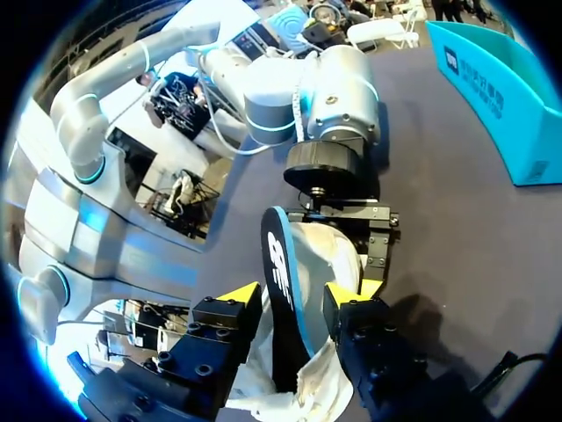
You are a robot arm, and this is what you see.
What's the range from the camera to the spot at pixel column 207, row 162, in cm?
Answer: Looks like 296.8 centimeters.
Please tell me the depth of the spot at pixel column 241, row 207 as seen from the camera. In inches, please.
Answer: I'd say 16.0 inches.
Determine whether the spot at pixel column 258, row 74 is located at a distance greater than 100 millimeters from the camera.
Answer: yes
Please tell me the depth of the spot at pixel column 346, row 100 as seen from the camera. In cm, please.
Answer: It's about 17.9 centimeters away.
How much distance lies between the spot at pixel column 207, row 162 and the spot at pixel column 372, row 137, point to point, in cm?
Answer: Roughly 333.5 centimeters in a straight line.
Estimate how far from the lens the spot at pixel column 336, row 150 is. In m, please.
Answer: Around 0.138 meters.
